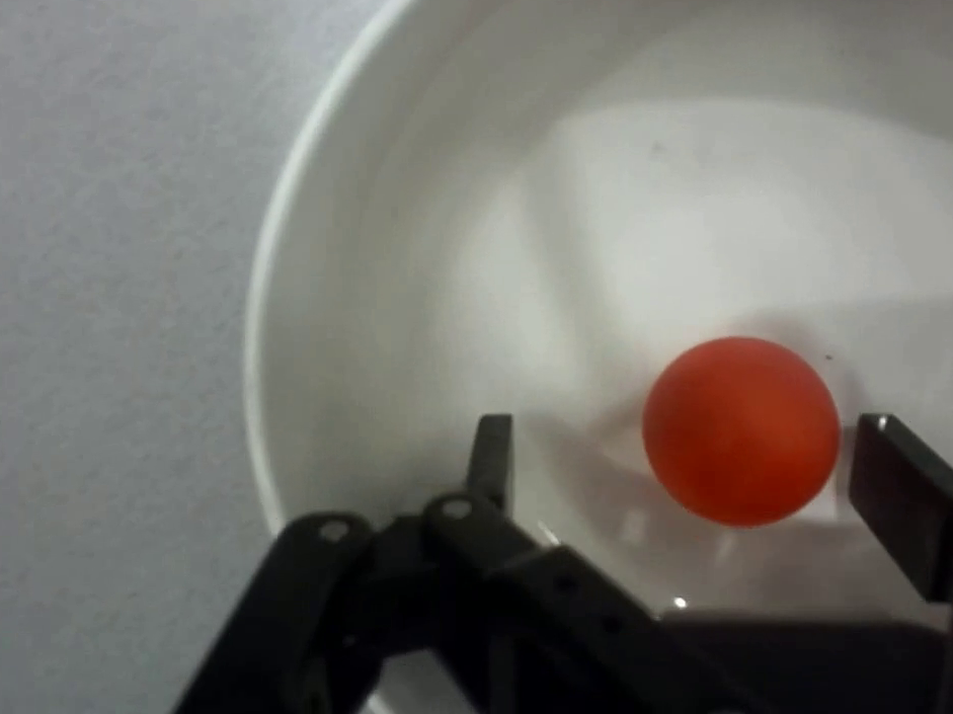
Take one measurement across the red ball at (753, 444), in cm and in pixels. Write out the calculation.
Physical span ≈ 3.9 cm
Opposite edges: (675, 360), (808, 503)
Apparent span = √((808 - 675)² + (503 - 360)²) = 195 px
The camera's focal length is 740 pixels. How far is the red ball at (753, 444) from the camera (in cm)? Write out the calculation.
Distance from the camera = focal length × physical span / apparent span = 740 × 3.9 / 195 = 14.8 cm
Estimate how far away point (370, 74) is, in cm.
11.3
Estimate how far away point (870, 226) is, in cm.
16.0
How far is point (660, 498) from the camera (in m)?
0.183
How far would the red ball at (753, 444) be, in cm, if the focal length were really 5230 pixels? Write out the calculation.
Distance from the camera = focal length × physical span / apparent span = 5230 × 3.9 / 195 = 104.6 cm
